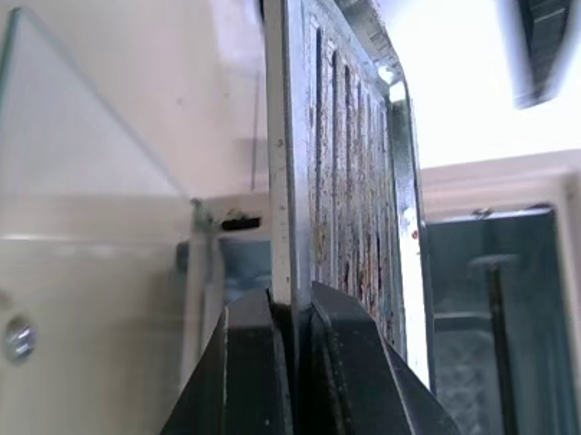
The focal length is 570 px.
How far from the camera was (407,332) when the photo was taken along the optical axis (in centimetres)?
18.6

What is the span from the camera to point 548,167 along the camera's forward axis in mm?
232

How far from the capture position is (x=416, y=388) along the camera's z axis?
0.223ft

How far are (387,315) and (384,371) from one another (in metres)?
0.10

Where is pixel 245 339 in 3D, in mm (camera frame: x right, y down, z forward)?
(-6, 16, 71)

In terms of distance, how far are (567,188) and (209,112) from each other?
259 mm

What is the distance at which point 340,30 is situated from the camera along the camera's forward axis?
158mm

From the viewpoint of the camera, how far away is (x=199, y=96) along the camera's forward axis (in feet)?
1.33

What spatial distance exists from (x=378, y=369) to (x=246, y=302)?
0.073 ft

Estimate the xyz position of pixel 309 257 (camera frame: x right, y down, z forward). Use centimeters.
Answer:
(0.3, 0.6, 8.5)

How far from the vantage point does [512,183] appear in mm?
238

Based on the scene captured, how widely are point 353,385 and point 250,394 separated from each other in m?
0.01

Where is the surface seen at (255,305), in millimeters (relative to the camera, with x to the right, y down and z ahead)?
(-5, 13, 80)

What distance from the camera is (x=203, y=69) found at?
1.374ft

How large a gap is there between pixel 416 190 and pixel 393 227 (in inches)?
0.97

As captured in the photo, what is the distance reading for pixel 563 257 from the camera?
222mm

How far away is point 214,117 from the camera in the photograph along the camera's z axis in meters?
0.42
